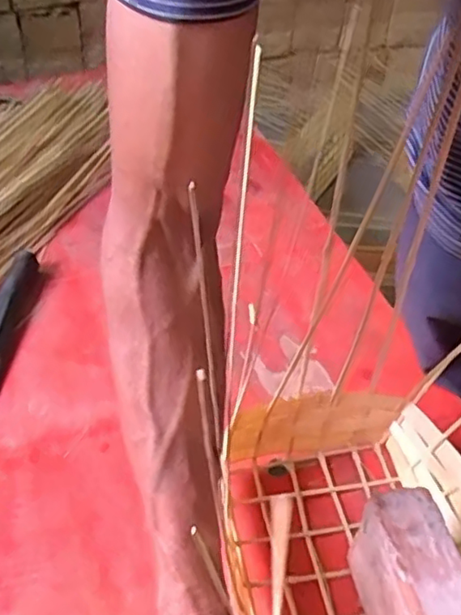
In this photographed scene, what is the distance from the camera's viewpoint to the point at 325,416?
23.44 inches

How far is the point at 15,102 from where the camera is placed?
111.6 centimetres

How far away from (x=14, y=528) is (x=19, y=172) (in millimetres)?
587

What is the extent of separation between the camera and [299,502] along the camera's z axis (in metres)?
0.577

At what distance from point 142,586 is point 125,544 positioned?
0.040m

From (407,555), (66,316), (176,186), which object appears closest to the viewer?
(176,186)

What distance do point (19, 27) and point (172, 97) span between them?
5.937 feet

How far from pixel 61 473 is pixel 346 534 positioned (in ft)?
0.923

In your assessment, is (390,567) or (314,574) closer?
(390,567)

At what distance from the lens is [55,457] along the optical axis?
0.608 meters

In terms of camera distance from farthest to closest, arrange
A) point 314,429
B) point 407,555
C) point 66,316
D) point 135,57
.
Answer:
point 66,316 → point 314,429 → point 407,555 → point 135,57

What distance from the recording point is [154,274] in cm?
36.3

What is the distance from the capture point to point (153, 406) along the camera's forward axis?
35.8 centimetres

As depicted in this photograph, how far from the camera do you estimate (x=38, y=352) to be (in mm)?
716

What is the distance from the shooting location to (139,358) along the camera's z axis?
1.179 feet

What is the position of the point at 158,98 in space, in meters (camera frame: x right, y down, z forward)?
(-0.036, -0.103, 0.311)

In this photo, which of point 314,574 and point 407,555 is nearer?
point 407,555

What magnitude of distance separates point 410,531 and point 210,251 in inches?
9.98

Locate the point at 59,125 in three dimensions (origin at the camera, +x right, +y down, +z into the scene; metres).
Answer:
(-0.291, -0.306, 1.051)

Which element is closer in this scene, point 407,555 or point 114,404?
point 407,555

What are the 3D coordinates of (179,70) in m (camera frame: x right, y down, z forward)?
(-0.025, -0.113, 0.300)

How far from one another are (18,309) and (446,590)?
1.850 feet

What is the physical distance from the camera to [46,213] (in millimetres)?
910
